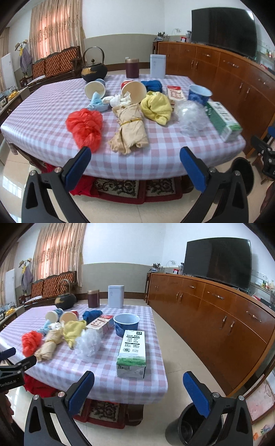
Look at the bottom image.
<question>I'd like to know which is nearer the camera: the surface at (58, 299) or the surface at (147, 258).</question>
<answer>surface at (58, 299)</answer>
<question>I'd like to know which is nearer the camera: the surface at (105, 254) or the surface at (74, 386).</question>
<answer>surface at (74, 386)</answer>
<question>I'd like to know which is nearer the camera: the surface at (136, 256) or the surface at (85, 418).</question>
<answer>surface at (85, 418)</answer>
<question>What distance separates the surface at (144, 296) from the camera, in metres? Digits only.</question>
<answer>2.7</answer>
<question>Roughly how far is the surface at (136, 256) from the surface at (74, 386) in the actual scene, in metres? Digits only.</question>
<answer>2.9</answer>
